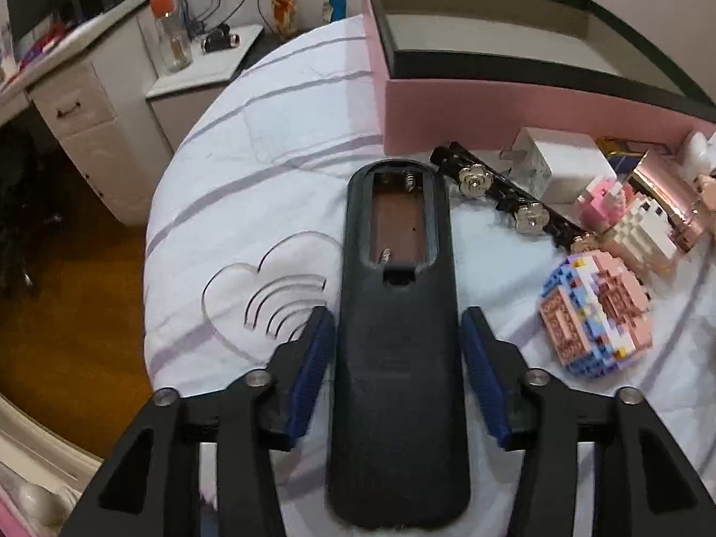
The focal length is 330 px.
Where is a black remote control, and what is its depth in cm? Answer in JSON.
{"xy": [398, 360], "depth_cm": 9.6}
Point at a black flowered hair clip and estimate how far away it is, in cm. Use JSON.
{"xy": [508, 199], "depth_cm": 14.1}
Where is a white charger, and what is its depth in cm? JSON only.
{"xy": [555, 168], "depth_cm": 14.2}
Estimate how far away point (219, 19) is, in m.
0.85
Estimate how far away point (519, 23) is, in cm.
30.1
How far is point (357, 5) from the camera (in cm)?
91.3
